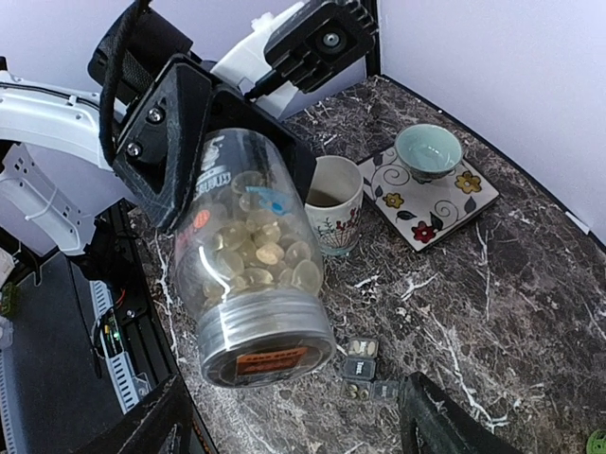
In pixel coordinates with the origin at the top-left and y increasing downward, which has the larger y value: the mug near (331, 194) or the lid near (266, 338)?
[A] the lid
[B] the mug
[A]

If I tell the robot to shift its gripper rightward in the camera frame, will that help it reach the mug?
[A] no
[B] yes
[B]

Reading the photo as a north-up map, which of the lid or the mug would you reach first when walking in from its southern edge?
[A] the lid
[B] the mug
[A]

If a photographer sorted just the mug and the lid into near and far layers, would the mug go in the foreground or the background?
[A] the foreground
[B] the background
[B]

